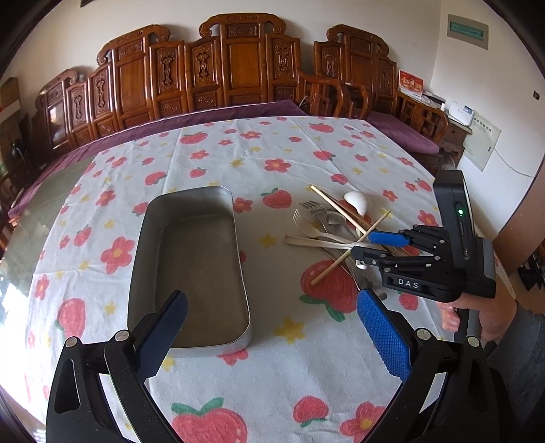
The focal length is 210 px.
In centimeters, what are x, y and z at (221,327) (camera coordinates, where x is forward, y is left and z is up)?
(21.0, 5.6, -10.5)

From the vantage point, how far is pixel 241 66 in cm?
95.4

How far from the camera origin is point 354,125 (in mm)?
642

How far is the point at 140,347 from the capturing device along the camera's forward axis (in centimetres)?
6.1

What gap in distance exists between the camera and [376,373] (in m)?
0.17

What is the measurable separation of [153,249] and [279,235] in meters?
0.18

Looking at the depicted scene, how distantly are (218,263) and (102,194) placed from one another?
35.7 centimetres

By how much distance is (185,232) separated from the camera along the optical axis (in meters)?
0.29

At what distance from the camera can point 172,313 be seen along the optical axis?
0.301 ft

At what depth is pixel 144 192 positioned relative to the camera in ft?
1.18

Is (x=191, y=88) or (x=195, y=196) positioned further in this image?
(x=191, y=88)

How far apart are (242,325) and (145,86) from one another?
54.72 inches

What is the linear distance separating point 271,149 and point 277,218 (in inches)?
8.97

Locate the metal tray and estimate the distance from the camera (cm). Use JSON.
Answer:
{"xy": [191, 259], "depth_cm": 26.4}

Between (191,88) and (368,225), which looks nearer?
(368,225)

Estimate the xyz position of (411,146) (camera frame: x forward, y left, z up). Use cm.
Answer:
(85.4, -72.9, 44.8)

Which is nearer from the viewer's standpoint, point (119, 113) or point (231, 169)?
point (231, 169)

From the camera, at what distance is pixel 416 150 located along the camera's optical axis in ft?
2.84
